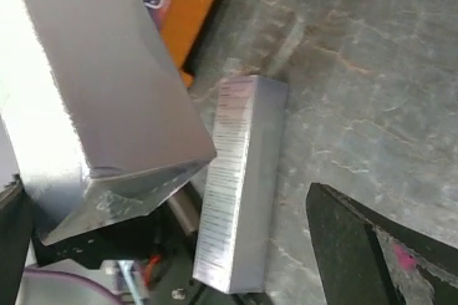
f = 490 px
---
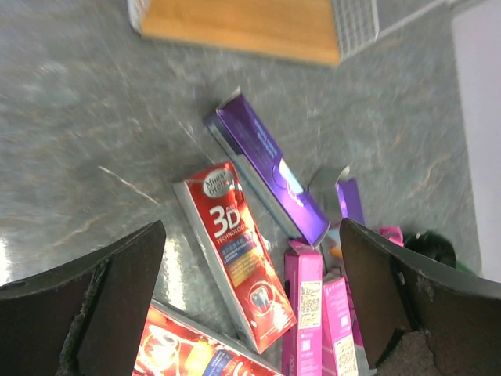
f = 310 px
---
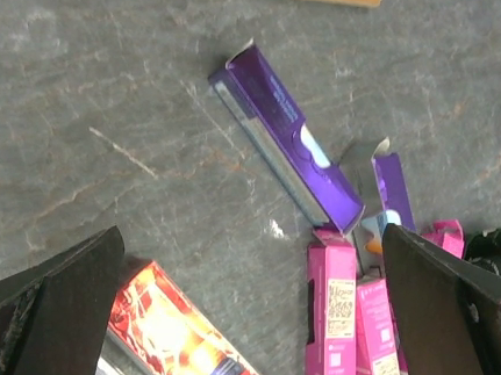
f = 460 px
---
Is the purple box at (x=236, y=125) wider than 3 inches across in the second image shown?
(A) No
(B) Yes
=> (A) No
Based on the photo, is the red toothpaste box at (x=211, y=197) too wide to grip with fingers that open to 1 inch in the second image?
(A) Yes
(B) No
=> (A) Yes
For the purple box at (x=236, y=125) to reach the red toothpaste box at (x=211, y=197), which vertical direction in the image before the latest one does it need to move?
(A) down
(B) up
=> (A) down
